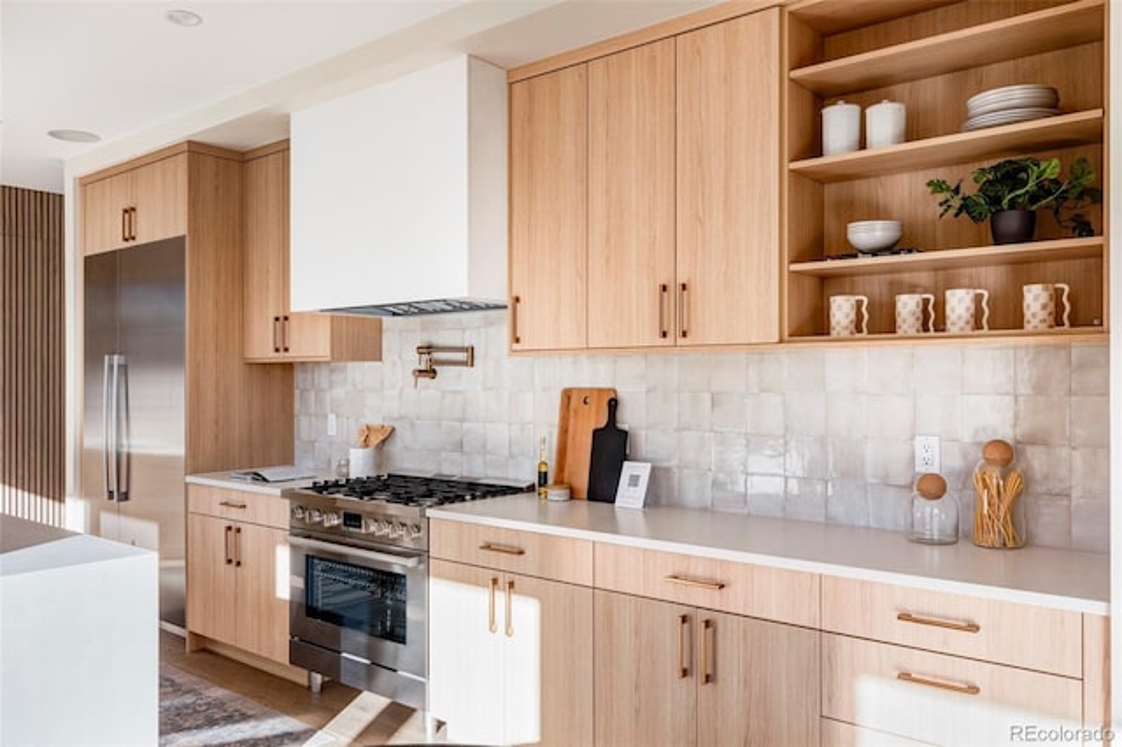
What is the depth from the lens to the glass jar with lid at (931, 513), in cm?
246.1
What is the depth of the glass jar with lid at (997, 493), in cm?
238.1
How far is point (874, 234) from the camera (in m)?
2.527
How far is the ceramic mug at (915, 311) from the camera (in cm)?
252.0
